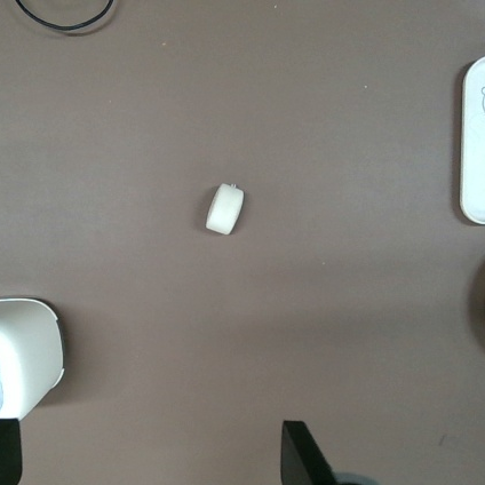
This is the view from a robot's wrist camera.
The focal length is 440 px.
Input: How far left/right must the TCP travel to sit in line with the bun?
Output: Right 2.8 in.
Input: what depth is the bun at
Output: Approximately 22.9 in.
